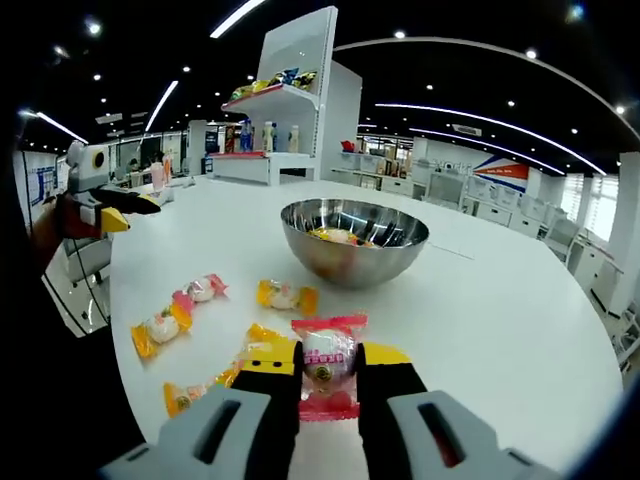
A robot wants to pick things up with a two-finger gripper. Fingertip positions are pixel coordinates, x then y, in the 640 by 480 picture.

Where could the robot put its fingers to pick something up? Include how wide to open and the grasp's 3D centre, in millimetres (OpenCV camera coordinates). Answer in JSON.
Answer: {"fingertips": [[250, 296], [323, 306]], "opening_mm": 88, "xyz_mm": [-51, 71, 236]}

